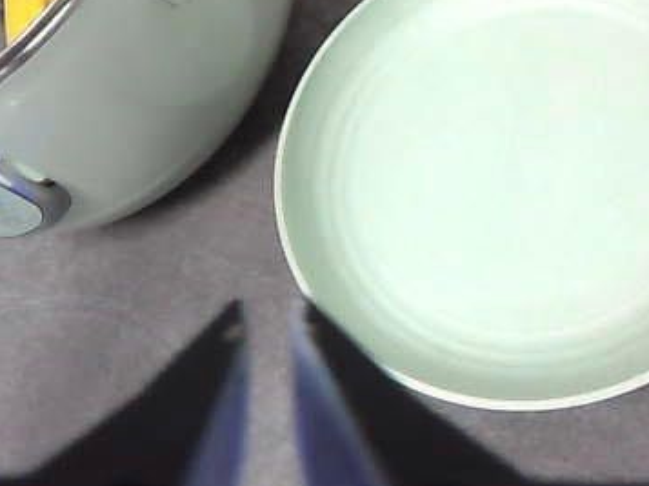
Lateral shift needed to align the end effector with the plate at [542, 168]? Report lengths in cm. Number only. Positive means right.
+11.0
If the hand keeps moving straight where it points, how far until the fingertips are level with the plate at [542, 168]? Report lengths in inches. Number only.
7.6
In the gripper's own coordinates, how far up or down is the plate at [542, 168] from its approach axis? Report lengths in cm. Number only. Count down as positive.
+5.0
